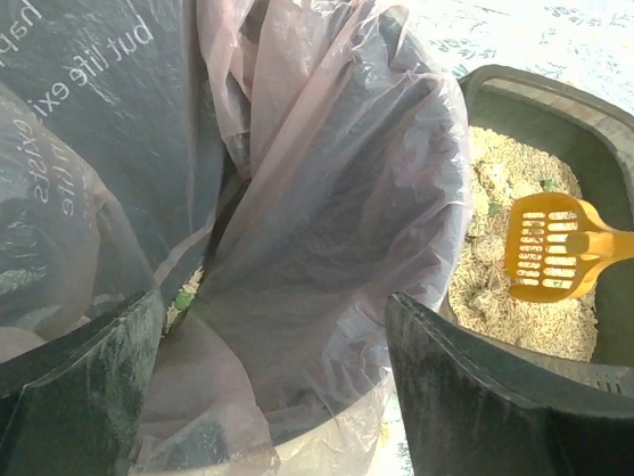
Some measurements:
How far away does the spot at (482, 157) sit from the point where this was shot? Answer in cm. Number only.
57.0
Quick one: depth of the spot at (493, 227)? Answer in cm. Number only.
52.6
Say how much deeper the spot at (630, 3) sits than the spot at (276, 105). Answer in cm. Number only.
56.9
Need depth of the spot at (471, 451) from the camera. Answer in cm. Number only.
8.7
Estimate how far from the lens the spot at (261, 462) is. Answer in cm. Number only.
18.0
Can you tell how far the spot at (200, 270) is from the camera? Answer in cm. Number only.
36.0
